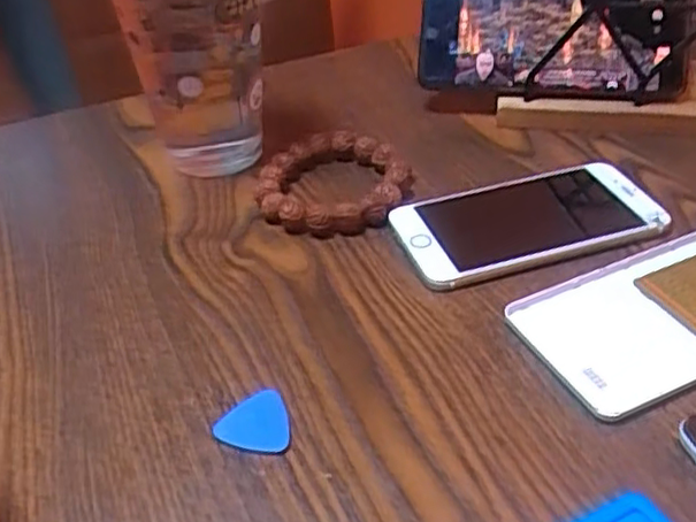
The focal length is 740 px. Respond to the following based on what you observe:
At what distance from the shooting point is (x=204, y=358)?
0.327 meters

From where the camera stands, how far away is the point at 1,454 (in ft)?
0.956

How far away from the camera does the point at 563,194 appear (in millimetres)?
499

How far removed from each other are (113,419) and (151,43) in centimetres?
19.6

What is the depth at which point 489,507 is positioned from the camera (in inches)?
10.46

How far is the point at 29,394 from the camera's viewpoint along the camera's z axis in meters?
0.315

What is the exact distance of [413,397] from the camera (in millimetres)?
306

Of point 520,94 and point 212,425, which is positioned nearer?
point 212,425

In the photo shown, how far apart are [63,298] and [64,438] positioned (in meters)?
0.089

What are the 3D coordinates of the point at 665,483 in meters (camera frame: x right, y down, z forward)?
(0.115, 0.080, 0.269)

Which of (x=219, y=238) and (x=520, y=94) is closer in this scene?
(x=219, y=238)

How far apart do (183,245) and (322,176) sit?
0.097 m

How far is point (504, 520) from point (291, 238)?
0.186 m

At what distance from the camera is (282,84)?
21.24 inches

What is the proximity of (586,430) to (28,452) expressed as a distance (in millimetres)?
219

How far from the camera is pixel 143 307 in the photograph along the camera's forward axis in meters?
0.353

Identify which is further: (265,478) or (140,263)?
(140,263)

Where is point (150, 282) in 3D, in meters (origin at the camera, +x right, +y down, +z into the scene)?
(-0.098, 0.011, 0.367)

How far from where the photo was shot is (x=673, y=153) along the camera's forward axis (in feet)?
1.470

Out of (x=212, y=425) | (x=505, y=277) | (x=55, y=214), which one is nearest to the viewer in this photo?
(x=212, y=425)

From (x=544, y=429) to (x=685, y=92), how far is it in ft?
0.909

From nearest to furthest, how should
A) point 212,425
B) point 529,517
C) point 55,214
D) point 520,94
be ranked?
point 529,517, point 212,425, point 55,214, point 520,94

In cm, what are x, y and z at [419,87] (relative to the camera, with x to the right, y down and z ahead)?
(4.7, -11.5, 49.3)
